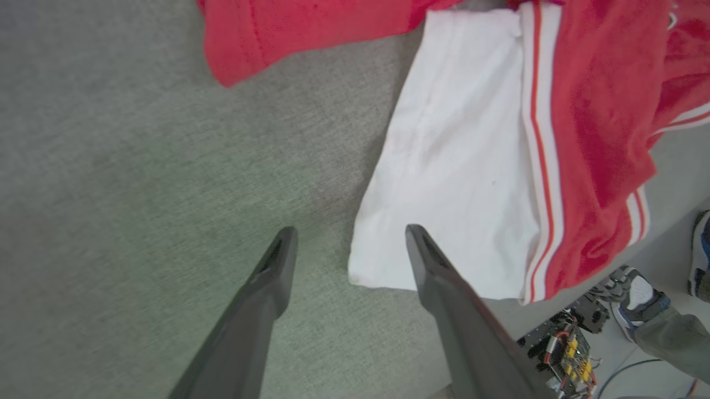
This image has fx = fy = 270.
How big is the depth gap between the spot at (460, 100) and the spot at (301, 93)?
2.1 cm.

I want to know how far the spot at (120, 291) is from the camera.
12.0 cm.

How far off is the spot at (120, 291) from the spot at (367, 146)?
13.4 cm.

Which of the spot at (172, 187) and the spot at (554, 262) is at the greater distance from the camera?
The spot at (554, 262).

